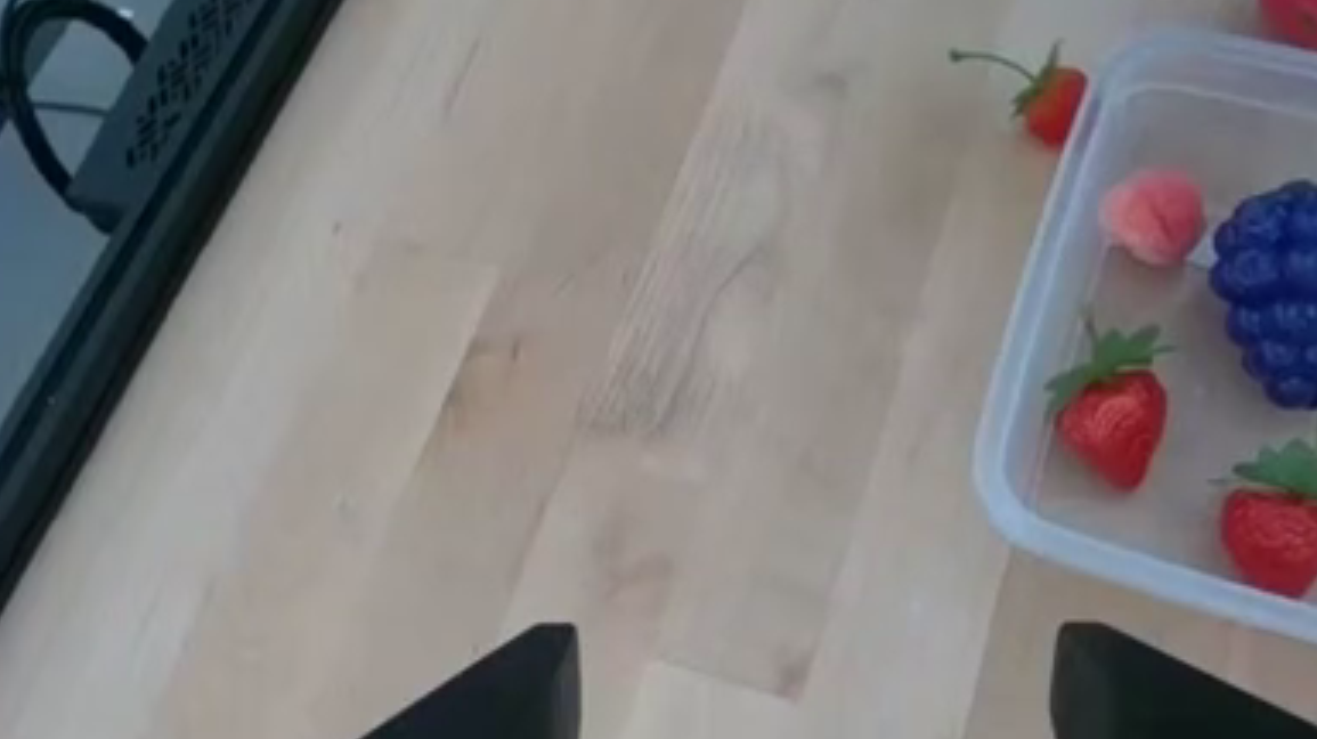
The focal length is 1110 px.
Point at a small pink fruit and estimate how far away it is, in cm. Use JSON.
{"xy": [1154, 213], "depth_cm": 34.1}
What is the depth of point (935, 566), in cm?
33.4
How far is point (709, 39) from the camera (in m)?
0.414
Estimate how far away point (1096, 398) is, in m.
0.316
